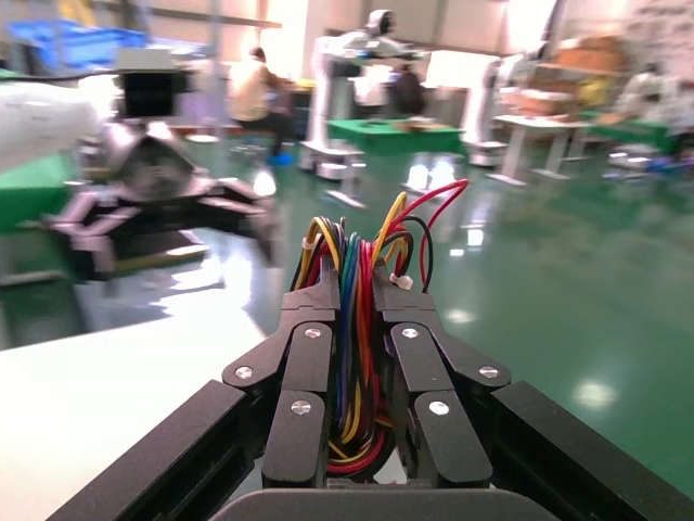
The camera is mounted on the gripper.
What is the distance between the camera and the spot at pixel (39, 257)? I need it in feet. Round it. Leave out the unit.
8
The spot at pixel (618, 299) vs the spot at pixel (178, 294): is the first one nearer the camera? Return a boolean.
false
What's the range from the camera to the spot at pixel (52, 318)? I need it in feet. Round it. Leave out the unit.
7
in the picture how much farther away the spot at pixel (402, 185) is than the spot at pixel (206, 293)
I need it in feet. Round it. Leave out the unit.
9
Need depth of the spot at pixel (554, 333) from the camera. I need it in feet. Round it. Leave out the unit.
8
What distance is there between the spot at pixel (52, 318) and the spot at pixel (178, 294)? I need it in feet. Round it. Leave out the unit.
3
